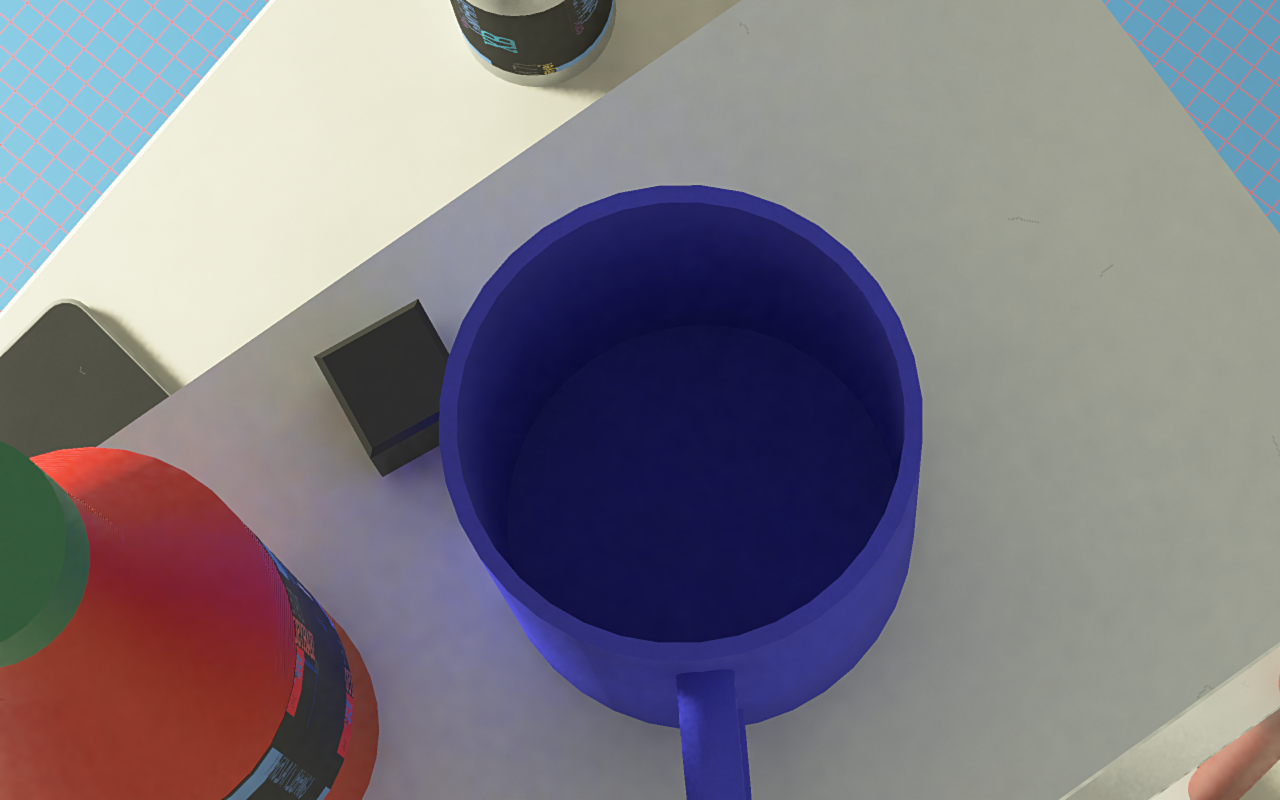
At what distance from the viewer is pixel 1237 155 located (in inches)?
81.57

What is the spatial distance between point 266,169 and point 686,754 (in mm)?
760

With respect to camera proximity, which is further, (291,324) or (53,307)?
(53,307)

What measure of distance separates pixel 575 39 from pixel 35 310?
0.699 feet

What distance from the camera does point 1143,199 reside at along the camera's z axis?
0.774 m

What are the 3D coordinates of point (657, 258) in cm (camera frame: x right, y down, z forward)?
(0.3, -2.5, 71.1)

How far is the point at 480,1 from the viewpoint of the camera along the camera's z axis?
1.311 m

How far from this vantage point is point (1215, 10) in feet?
6.847

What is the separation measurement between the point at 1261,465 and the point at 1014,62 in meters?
0.092

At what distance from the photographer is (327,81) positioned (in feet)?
4.624

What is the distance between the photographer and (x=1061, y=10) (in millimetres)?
782

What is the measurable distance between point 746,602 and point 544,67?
64.3cm

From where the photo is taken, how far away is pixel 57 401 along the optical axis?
54.49 inches

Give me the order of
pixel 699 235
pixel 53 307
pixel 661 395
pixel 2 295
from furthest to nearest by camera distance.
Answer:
pixel 2 295, pixel 53 307, pixel 661 395, pixel 699 235

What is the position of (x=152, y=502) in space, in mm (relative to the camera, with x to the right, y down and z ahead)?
(-74, 16, 609)

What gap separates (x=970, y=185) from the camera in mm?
776

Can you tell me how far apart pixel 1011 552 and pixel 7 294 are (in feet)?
4.568

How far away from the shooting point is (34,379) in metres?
1.386

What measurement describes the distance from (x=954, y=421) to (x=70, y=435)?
66.6 centimetres

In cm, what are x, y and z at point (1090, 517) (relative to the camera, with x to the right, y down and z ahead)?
(8.6, 2.2, 76.2)

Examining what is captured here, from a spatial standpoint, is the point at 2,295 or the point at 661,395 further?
the point at 2,295

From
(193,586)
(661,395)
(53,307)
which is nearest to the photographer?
(193,586)
